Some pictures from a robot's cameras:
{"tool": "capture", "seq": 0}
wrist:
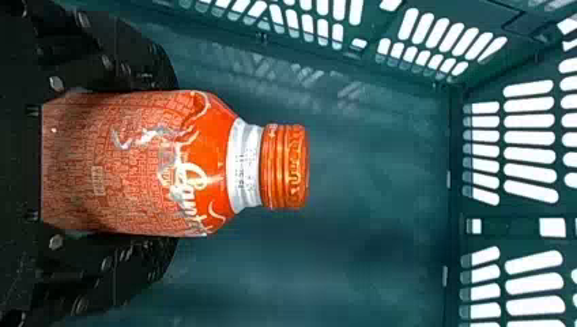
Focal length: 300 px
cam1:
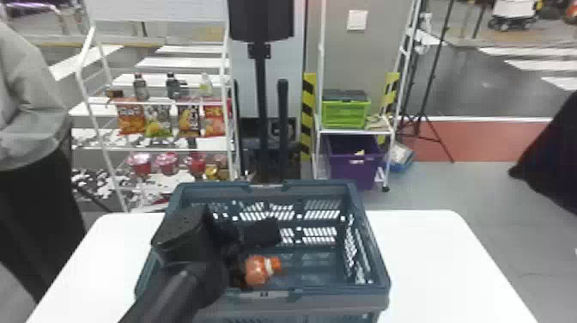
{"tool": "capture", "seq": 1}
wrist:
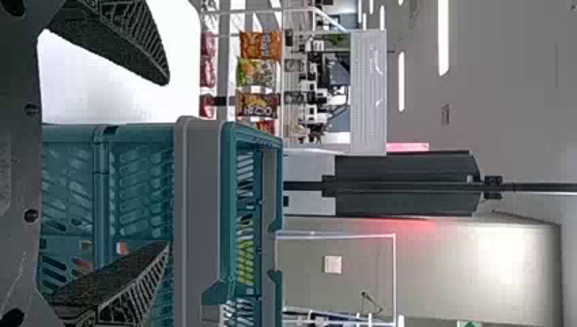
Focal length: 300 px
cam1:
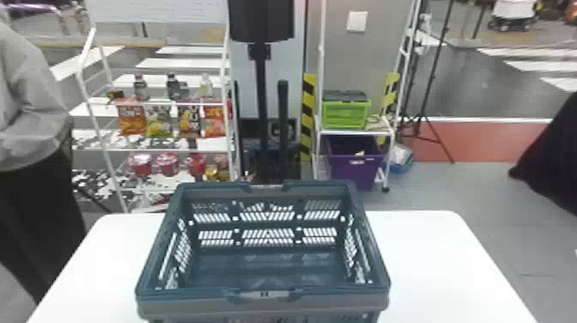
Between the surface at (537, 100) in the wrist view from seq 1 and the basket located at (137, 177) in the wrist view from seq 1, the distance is 294.4 cm.
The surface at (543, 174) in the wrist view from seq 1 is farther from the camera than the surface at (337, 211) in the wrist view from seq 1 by 60.2 cm.
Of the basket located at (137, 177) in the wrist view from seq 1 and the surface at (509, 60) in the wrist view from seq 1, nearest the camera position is the basket located at (137, 177) in the wrist view from seq 1.
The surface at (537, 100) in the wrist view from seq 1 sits 228.9 cm from the camera.
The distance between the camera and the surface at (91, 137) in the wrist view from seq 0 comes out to 13.6 cm.
